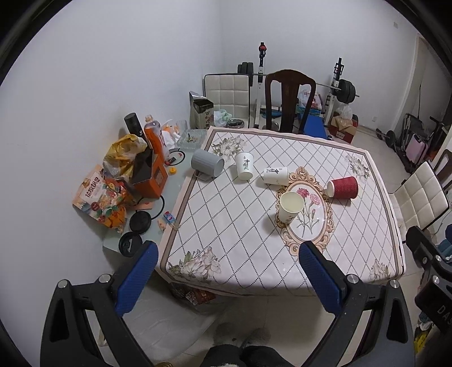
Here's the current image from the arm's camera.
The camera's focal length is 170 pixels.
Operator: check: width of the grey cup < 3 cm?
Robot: no
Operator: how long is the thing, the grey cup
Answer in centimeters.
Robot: about 12.2 cm
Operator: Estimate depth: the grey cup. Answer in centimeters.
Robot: about 61.4 cm
